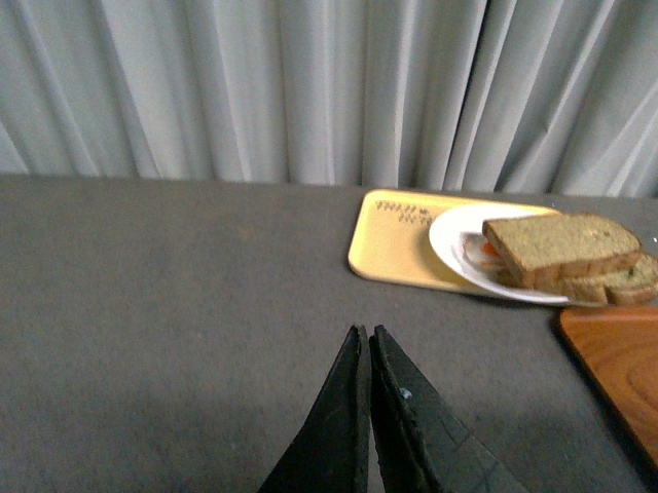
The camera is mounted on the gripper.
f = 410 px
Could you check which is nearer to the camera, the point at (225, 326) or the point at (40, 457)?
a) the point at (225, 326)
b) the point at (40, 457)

b)

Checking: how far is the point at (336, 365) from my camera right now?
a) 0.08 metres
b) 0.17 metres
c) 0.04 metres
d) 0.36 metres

a)

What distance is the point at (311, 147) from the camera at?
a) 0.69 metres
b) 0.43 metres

a)

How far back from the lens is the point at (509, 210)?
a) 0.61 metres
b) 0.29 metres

a)

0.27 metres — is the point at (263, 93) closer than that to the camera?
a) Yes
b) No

b)

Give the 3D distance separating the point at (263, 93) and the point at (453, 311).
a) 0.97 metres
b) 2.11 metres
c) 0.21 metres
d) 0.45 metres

d)

